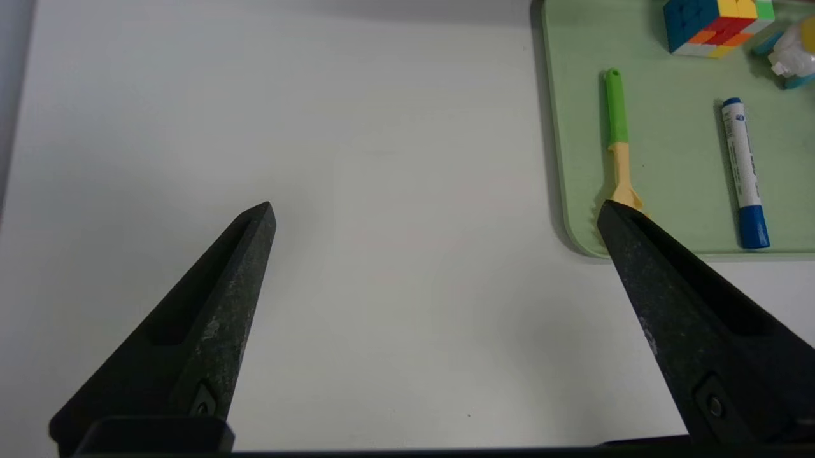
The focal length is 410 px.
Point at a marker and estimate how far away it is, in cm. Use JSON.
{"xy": [751, 214], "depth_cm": 36.2}
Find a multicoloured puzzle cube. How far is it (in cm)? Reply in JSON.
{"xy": [708, 24], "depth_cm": 36.0}
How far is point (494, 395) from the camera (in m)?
0.317
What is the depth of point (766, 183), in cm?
38.5
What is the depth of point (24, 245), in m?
0.294
